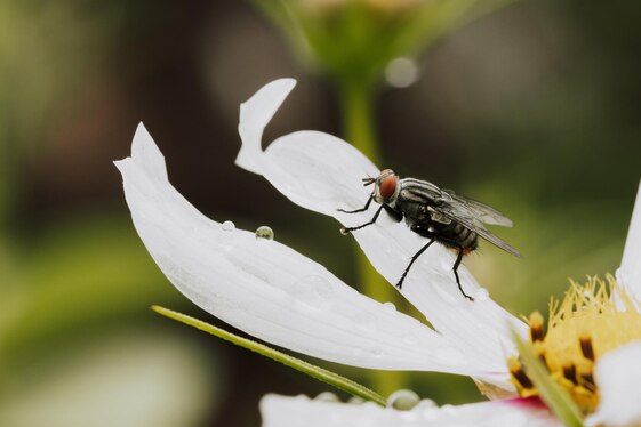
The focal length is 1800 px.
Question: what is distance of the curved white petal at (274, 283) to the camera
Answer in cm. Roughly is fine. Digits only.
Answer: 11

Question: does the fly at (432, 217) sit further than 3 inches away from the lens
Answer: yes

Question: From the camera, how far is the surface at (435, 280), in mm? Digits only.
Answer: 125

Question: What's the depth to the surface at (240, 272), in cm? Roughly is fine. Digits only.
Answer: 11

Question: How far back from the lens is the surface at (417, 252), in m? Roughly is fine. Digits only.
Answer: 0.13

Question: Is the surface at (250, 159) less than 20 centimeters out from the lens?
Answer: yes

